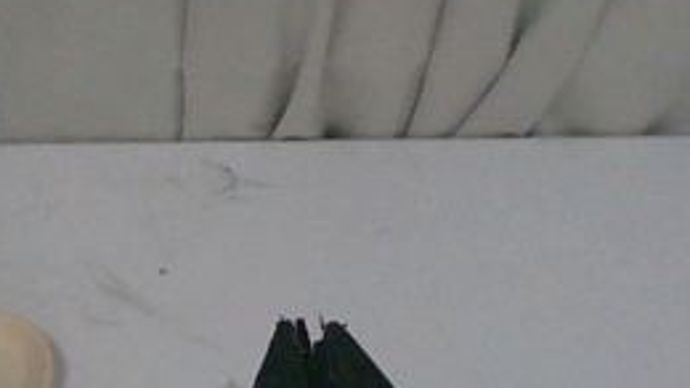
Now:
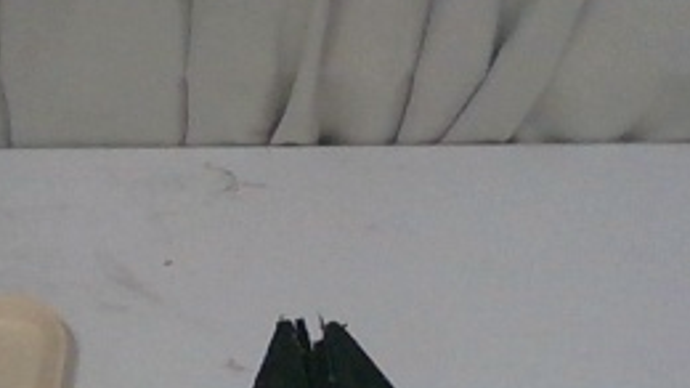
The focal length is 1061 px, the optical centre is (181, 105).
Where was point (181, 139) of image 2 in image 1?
[177, 134]
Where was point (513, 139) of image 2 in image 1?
[533, 132]
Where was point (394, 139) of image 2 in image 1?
[404, 133]
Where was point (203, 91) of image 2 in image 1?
[200, 84]
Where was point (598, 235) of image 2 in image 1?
[625, 238]
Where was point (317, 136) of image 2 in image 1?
[322, 130]
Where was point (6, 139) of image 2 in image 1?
out of view
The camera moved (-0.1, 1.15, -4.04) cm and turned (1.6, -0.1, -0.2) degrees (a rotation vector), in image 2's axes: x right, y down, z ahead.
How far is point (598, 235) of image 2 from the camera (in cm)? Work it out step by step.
Match in image 1: (625, 238)
Lens distortion: small
Without the rotation = (625, 238) rotated by (-1.6, 0.1, 0.2) degrees = (628, 270)
Disparity in y = 270 - 235 = 35 px
Pixels from centre = 270 - 105 = 165 px
Depth = (focal length * move down - pixels from centre * move ahead) / disparity = (1061 * 1.15 - 165 * (-4.04)) / 35 = (1220.15 - (-666.6)) / 35 = 1886.75 / 35 = 53.9 cm
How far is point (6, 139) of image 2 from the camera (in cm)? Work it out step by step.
Match in image 1: out of view, so can't triangulate
Estimated depth ≈ 61.4 cm
